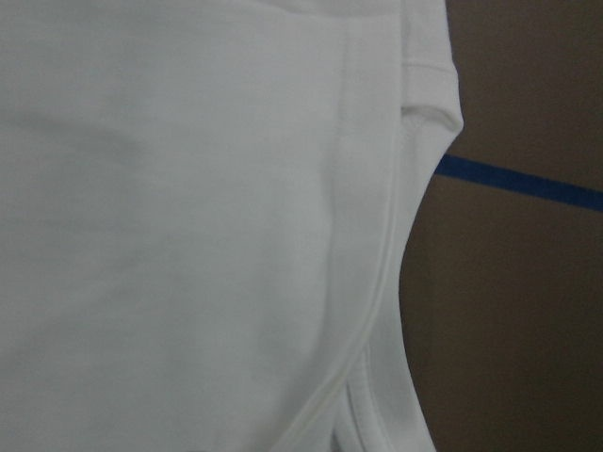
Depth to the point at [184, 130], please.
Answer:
about 15.7 cm
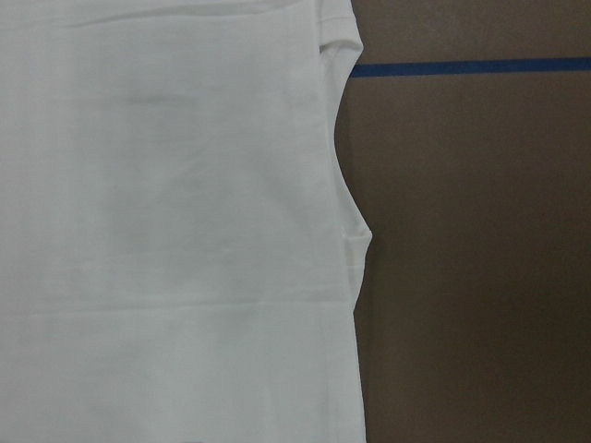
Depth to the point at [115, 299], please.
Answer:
about 31.4 cm
